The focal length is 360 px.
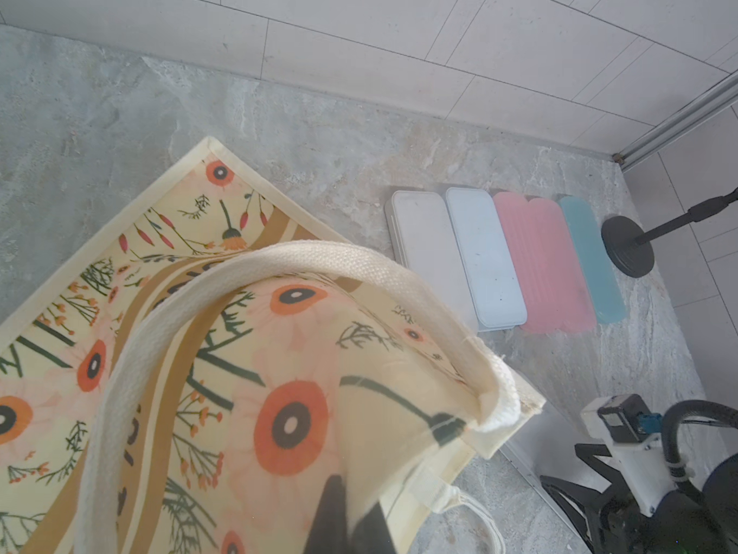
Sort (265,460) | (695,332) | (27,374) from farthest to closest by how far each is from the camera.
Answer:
(695,332)
(27,374)
(265,460)

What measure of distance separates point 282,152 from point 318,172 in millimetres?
53

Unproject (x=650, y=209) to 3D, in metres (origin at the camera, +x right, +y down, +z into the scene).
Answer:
(0.580, -0.131, 0.784)

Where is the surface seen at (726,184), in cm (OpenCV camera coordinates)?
(63.5, -15.4, 68.5)

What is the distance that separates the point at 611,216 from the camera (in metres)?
0.73

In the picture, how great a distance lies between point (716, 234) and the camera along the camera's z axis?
27.83 inches

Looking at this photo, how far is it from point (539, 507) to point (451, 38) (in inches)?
23.57

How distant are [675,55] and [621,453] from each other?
2.052ft

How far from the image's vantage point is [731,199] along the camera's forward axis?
0.57m

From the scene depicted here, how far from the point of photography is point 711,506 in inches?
10.92

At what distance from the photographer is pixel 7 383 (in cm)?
28.6

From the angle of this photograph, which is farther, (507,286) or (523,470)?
(507,286)

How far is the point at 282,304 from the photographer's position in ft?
0.49

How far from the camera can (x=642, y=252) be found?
0.71 meters

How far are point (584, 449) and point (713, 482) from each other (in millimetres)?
153

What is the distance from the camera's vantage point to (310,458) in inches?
4.40

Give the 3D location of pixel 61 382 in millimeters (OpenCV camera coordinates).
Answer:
(-269, 86, 301)

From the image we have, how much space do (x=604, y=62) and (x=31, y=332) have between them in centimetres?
83.2

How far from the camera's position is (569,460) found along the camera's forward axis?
50.1 cm

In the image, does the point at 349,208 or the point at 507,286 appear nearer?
the point at 349,208

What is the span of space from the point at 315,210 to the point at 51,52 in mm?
348

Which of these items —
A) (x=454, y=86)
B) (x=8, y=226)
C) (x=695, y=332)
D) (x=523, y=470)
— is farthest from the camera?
(x=695, y=332)

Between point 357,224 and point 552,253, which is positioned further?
point 552,253
